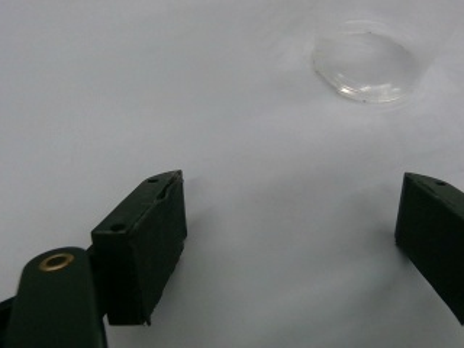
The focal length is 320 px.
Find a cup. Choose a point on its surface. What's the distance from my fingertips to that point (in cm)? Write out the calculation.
Where the fingertips would meet: pixel (288, 195), depth ≈ 11.4 cm
Cup: pixel (366, 68), depth ≈ 14.6 cm
Ahead = object depth − fingertip depth = 14.6 − 11.4 = 3.2 cm
Right of the fingertips ≈ 3.9 cm
Down from the fingertips ≈ -5.6 cm
Distance = √(ahead² + right² + down²) = √(3.2² + 3.9² + (-5.6)²) = 7.5 cm
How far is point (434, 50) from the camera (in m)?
0.152
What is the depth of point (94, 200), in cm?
11.2
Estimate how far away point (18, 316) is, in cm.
4.8
